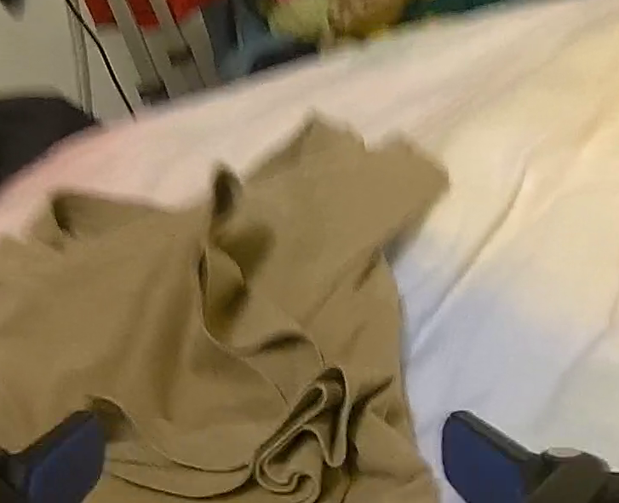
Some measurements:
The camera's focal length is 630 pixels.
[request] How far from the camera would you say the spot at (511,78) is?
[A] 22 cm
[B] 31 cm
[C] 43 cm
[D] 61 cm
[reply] [C]
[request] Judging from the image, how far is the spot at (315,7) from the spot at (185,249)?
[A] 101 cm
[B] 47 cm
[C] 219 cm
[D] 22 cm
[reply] [A]
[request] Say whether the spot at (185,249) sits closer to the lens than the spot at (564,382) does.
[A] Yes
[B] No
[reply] [B]
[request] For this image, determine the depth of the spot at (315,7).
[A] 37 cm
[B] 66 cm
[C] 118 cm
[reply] [C]
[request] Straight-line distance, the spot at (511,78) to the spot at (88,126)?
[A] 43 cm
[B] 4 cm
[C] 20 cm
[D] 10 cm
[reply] [A]
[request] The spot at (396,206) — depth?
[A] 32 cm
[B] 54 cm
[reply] [A]
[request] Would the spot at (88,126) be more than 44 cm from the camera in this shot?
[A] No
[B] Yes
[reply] [B]
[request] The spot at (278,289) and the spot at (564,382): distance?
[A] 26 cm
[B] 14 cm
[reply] [B]
